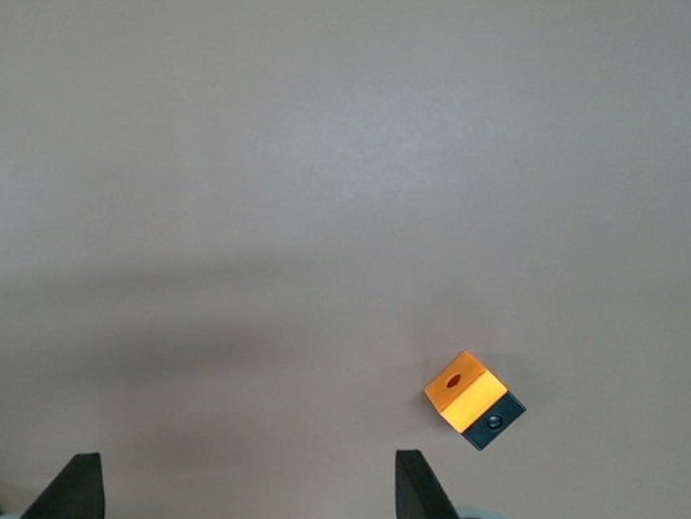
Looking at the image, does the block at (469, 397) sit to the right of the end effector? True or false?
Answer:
True.
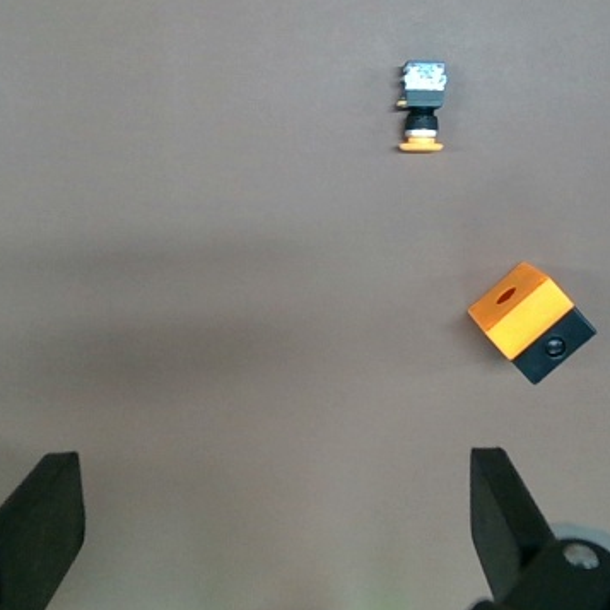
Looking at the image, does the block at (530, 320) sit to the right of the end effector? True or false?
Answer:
True.
